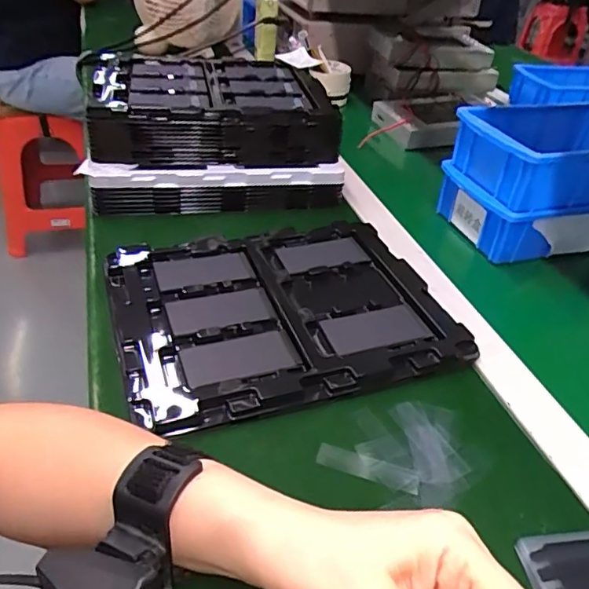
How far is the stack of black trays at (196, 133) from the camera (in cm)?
65.0
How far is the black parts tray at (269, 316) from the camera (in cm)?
46.9
